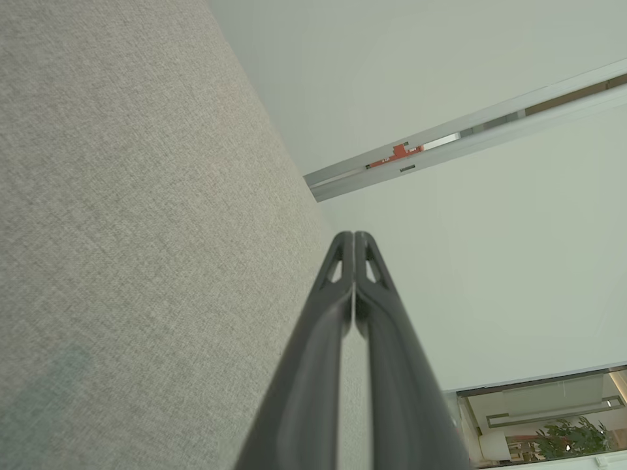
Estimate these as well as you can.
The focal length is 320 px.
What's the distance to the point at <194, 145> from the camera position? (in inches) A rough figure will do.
10
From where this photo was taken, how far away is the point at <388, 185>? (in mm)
750
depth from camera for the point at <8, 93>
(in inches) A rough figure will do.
6
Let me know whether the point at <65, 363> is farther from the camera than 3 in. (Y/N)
Y.
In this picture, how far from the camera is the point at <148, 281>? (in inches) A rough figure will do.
7
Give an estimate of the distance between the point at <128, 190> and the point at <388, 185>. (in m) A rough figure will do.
0.64
